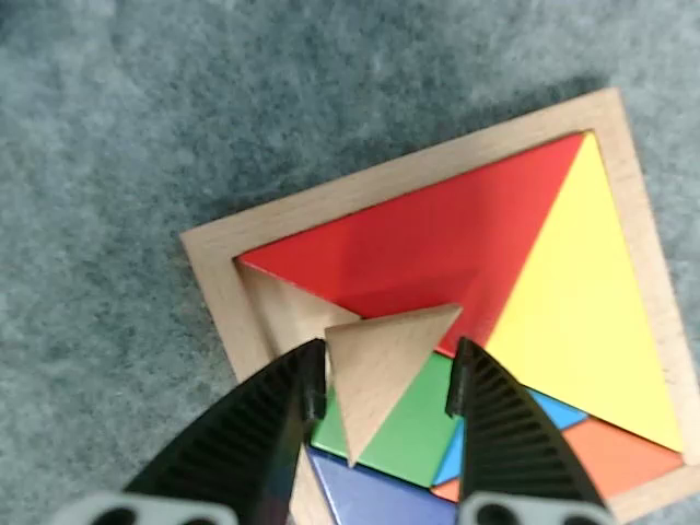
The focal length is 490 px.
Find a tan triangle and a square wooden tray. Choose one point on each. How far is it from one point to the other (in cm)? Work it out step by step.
Tan triangle: at (377, 354), depth ≈ 11.8 cm
Square wooden tray: at (214, 243), depth ≈ 12.4 cm
Difference across the image ≈ 4.9 cm
Depth difference = 12.4 - 11.8 = 0.6 cm
Distance = √(difference across the image² + depth difference²) = √(4.9² + 0.6²) = 4.9 cm
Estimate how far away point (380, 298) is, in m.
0.13
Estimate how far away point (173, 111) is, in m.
0.13
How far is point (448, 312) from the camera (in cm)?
12.5
